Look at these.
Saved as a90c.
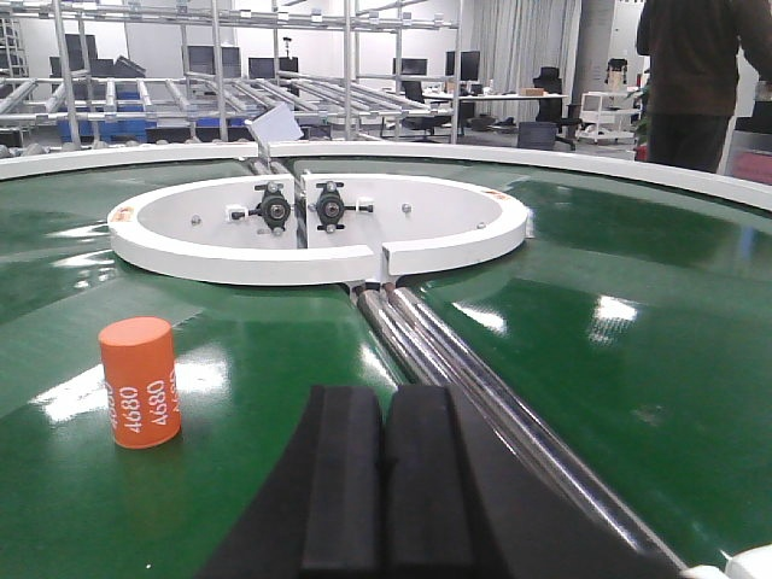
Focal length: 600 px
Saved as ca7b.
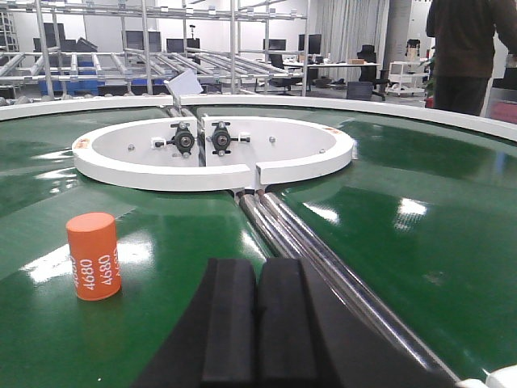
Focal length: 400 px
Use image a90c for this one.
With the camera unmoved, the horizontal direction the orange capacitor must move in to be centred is right.
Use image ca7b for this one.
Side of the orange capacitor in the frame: left.
